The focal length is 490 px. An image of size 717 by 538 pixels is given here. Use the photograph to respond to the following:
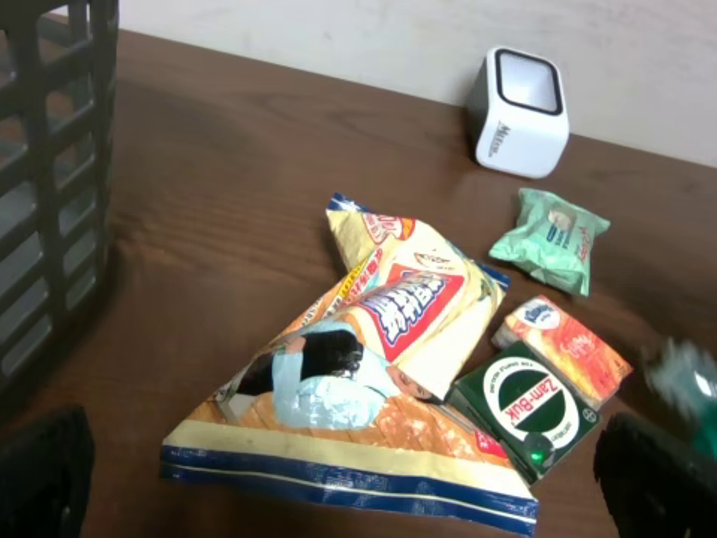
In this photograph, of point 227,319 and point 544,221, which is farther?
point 544,221

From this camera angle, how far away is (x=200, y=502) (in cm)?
21.0

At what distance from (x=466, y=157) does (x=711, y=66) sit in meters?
0.330

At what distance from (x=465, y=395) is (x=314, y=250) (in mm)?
145

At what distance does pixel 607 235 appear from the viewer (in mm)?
461

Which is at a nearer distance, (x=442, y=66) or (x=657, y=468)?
(x=657, y=468)

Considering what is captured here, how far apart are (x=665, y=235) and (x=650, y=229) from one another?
0.017 m

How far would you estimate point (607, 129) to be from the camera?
61.6 cm

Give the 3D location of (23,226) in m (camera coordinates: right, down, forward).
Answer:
(-0.111, -0.014, 0.159)

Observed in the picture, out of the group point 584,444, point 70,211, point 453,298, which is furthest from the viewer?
point 584,444

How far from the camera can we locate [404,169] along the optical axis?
0.457 meters

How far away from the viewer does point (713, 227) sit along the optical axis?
20.75 inches

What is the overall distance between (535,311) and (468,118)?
0.992ft

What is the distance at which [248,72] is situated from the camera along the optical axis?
1.721 ft

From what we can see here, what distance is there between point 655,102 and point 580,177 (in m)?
0.167

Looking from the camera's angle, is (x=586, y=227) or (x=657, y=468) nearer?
(x=657, y=468)

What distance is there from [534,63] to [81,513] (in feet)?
1.783

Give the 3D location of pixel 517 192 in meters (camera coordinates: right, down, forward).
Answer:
(0.157, -0.076, 0.478)

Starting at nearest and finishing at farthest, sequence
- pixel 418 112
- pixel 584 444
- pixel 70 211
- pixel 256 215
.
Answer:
pixel 70 211
pixel 584 444
pixel 256 215
pixel 418 112

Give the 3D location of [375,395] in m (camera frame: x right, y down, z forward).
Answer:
(0.007, 0.048, 0.186)

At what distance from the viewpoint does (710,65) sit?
0.562m

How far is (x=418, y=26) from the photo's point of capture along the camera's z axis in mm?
529

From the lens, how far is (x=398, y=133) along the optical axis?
504 millimetres
